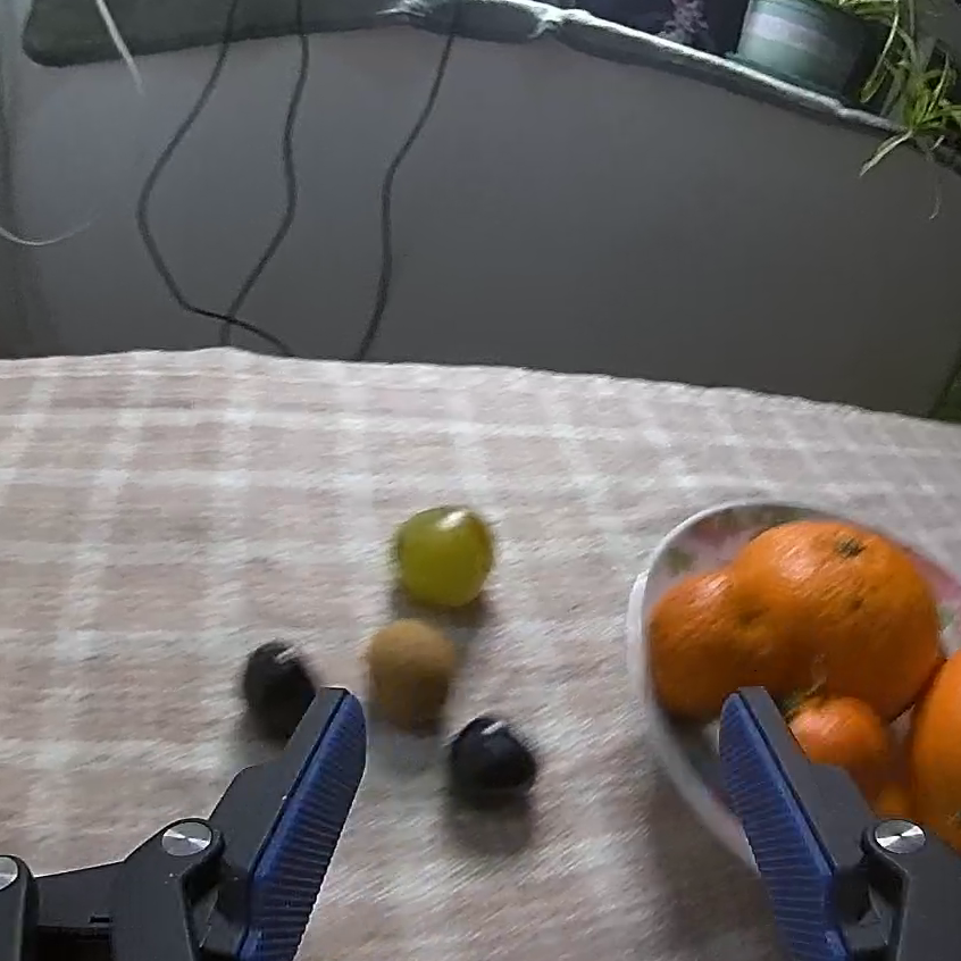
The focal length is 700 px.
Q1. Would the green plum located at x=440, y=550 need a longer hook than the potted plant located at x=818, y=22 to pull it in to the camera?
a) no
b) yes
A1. a)

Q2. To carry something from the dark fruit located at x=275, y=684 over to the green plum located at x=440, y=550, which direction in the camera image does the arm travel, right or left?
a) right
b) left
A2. a)

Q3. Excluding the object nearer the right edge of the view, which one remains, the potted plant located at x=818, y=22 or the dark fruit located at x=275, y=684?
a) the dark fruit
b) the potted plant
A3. a)

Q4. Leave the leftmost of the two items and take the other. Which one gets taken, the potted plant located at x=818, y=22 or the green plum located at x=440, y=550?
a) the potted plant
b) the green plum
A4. a)

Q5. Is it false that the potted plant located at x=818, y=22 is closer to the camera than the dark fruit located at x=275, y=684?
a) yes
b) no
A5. a)

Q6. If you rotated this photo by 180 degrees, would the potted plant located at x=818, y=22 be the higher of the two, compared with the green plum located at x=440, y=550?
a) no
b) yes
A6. a)

